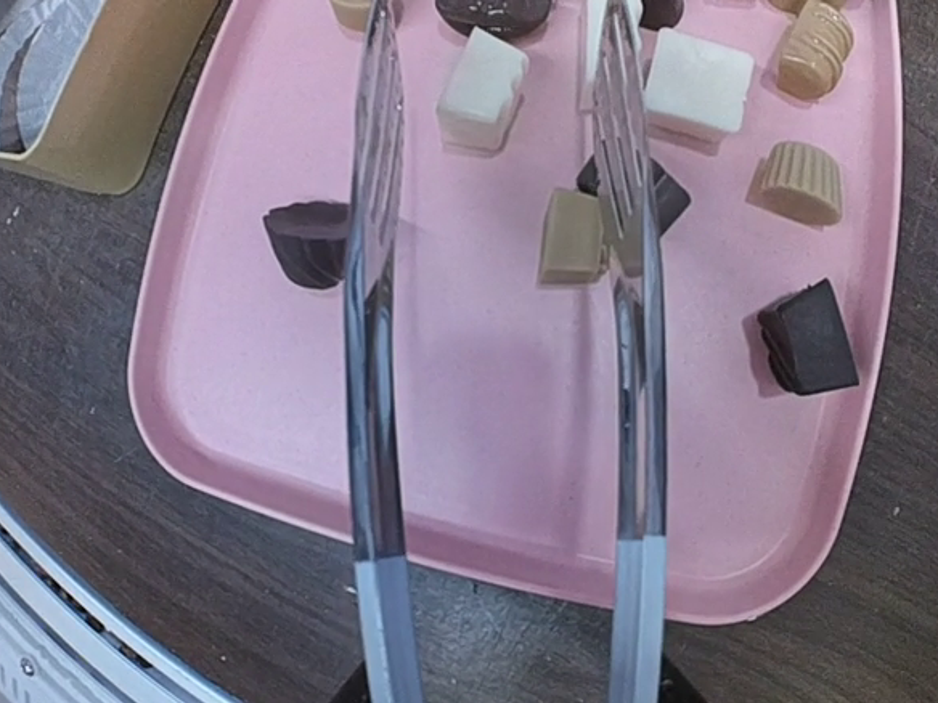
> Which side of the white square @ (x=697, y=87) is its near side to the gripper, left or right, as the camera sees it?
Left
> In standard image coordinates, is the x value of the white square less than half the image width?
No
